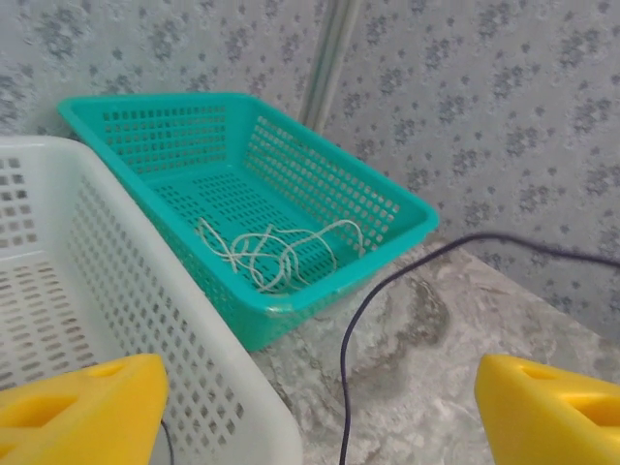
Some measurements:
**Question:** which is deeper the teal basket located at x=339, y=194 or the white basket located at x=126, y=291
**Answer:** The teal basket

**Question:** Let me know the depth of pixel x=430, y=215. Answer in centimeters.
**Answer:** 40.2 cm

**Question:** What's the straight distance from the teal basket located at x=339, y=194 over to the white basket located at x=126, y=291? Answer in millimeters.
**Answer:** 280 mm

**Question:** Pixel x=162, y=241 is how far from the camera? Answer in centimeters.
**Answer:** 25.7 cm

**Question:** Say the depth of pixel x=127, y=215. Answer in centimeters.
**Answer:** 27.3 cm

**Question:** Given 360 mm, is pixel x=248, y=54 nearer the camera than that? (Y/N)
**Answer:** N

